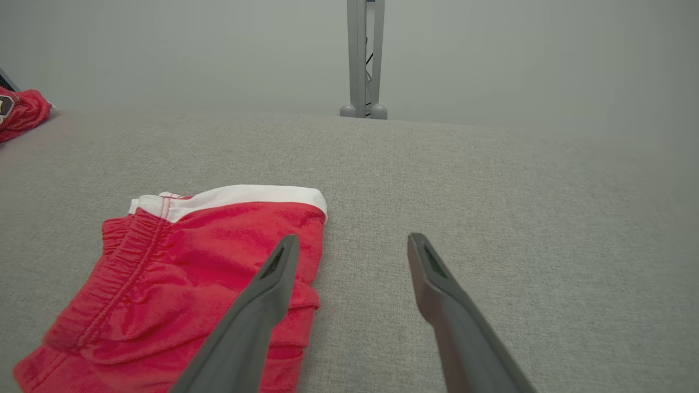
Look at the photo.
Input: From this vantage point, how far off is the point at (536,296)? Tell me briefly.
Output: About 186 millimetres from the camera.
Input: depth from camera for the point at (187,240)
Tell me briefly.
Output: The camera is 165 millimetres from the point at (187,240).
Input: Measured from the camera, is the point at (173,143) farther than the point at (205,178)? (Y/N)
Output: Y
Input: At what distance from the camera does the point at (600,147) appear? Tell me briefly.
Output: That's 328 millimetres.
